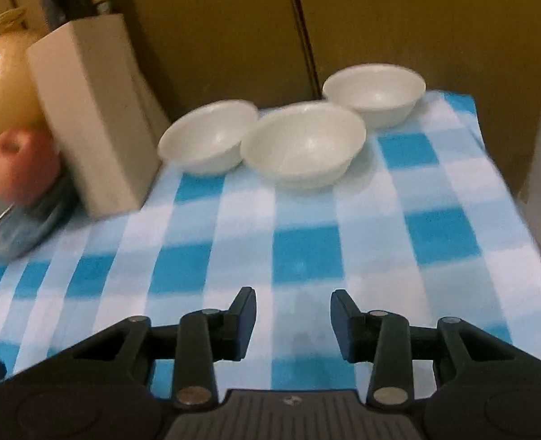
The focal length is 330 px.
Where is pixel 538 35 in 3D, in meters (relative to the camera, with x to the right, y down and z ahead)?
(0.366, -0.258, 0.302)

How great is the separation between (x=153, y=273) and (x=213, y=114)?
20.1 centimetres

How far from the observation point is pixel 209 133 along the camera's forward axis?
0.391 metres

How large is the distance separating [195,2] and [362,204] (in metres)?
0.309

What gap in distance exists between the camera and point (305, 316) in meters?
0.231

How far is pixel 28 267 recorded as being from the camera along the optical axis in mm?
354

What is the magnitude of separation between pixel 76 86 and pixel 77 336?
240 mm

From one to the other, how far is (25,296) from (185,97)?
0.338 meters

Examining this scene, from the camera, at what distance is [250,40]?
37.8cm

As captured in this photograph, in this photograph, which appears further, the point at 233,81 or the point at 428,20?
the point at 233,81

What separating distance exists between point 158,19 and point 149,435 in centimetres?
44.1

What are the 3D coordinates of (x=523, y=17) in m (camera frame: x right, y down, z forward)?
(0.330, -0.271, 0.289)

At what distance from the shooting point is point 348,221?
27.9 centimetres

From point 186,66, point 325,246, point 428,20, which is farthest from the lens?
point 186,66

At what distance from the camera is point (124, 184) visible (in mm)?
341

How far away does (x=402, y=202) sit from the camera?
0.909 feet

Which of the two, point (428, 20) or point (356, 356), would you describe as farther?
point (428, 20)

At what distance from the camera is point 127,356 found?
0.224 ft

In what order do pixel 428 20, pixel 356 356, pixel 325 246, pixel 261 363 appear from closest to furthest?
pixel 356 356 < pixel 261 363 < pixel 325 246 < pixel 428 20

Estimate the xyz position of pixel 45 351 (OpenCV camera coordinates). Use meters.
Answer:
(-0.227, 0.129, 0.262)

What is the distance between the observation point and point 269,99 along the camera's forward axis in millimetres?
438

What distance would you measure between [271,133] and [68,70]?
0.733ft

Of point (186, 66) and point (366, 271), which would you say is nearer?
point (366, 271)
